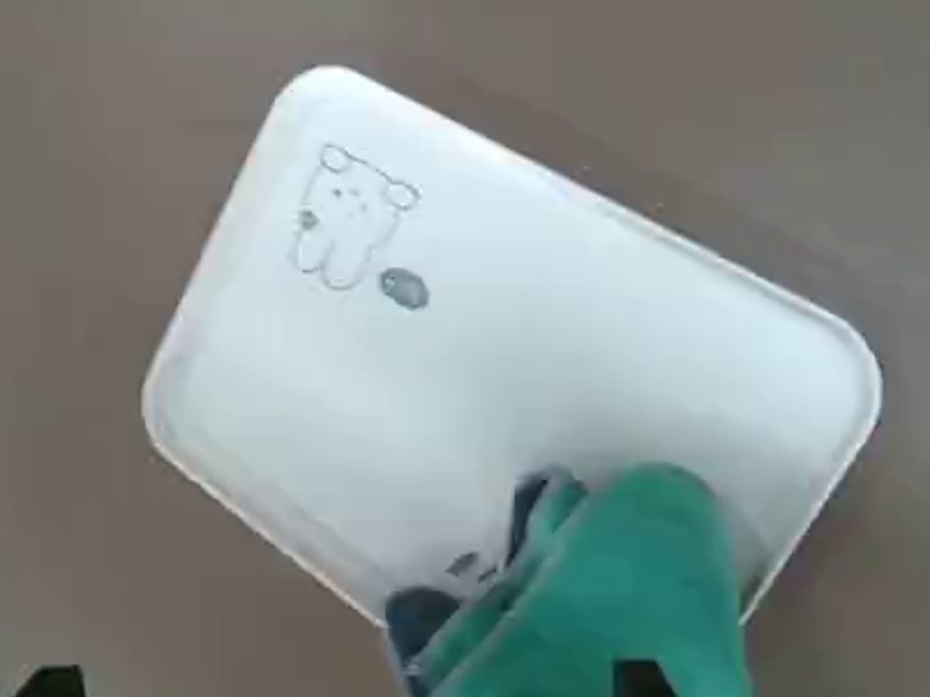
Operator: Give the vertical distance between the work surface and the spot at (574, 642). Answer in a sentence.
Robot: The spot at (574, 642) is 41 millimetres above the work surface.
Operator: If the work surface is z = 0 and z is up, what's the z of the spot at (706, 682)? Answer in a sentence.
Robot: Measured up from the work surface, the spot at (706, 682) is at 53 millimetres.
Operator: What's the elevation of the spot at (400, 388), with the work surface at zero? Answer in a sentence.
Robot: Measured up from the work surface, the spot at (400, 388) is at 0 millimetres.
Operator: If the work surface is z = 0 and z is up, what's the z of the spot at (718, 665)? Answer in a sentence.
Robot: The spot at (718, 665) is 52 millimetres above the work surface.
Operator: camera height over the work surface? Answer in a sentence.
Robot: The camera is 388 millimetres above the work surface.
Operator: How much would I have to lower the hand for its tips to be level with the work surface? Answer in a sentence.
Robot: The fingertips are 249 millimetres off the work surface.
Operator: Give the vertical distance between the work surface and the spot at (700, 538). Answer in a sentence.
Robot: The spot at (700, 538) is 29 millimetres above the work surface.
